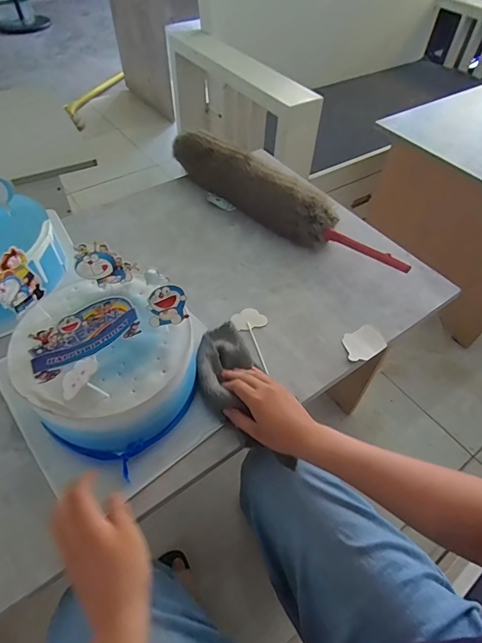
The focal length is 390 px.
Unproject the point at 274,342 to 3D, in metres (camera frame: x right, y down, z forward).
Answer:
(0.049, 0.031, 0.568)

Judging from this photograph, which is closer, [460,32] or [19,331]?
[19,331]

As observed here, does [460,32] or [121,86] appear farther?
[121,86]

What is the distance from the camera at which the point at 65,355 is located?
379 mm

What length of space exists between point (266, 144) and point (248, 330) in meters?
0.868

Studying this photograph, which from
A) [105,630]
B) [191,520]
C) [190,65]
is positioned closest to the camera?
[105,630]

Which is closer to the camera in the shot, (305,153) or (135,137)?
(305,153)

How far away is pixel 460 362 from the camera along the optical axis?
3.832ft

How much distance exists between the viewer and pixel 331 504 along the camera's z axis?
0.465m

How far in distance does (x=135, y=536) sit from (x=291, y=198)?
55.4cm

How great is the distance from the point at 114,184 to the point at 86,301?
4.135 ft

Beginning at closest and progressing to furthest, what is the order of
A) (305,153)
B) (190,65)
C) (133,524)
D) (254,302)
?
(133,524)
(254,302)
(305,153)
(190,65)

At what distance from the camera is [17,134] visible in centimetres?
122.4

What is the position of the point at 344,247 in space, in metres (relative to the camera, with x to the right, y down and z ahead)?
(0.182, -0.130, 0.678)

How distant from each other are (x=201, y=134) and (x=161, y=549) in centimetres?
83.2

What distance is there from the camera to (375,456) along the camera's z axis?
0.408 m

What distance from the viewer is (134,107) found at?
7.068 feet

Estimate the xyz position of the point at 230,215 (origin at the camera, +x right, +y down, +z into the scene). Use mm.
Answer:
(-19, -203, 743)

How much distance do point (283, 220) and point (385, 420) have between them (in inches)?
24.66

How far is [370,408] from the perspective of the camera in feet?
3.365

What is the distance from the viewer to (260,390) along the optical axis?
1.522 ft

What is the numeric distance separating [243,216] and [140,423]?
1.522 ft

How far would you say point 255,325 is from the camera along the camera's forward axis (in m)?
0.588
